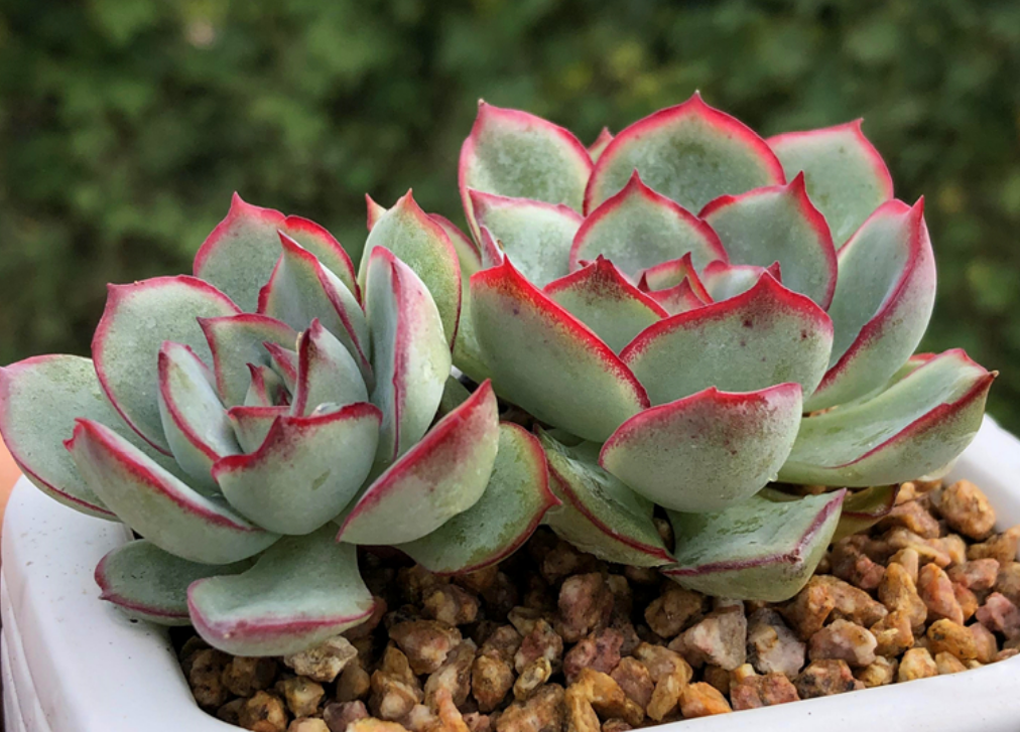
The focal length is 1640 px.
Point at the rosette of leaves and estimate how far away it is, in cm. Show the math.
Location: (707, 331)
Edges: (466, 144), (911, 478)
Size in pixels = sqrt((911 - 466)**2 + (478 - 144)**2) = 556 px
Real size ~ 8.6 cm
Depth = focal length * real size / size in pixels = 1640 * 8.6 / 556 = 25.4 cm
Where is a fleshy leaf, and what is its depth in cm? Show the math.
Location: (404, 352)
Edges: (390, 251), (410, 446)
Size in pixels = sqrt((410 - 390)**2 + (446 - 251)**2) = 196 px
Real size ~ 2.7 cm
Depth = focal length * real size / size in pixels = 1640 * 2.7 / 196 = 22.6 cm
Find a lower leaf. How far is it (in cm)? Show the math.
Location: (283, 598)
Edges: (196, 625), (359, 574)
Size in pixels = sqrt((359 - 196)**2 + (625 - 574)**2) = 171 px
Real size ~ 2.4 cm
Depth = focal length * real size / size in pixels = 1640 * 2.4 / 171 = 23.0 cm
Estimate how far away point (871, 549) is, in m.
0.279
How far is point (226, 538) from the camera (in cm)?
23.0
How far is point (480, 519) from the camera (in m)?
0.238
